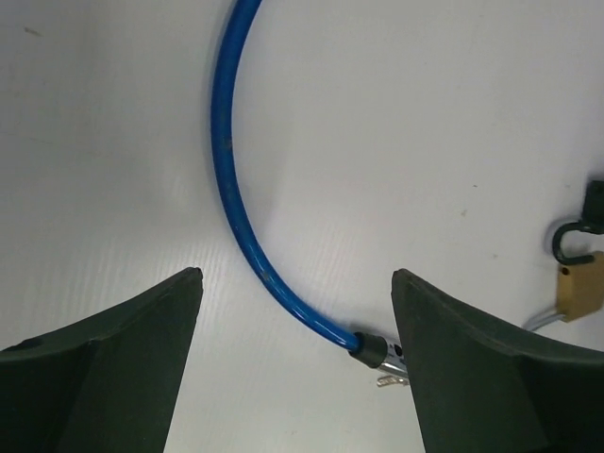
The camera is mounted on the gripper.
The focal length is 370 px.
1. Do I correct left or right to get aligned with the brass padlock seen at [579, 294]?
right
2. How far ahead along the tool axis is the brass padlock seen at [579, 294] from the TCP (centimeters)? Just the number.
10.4
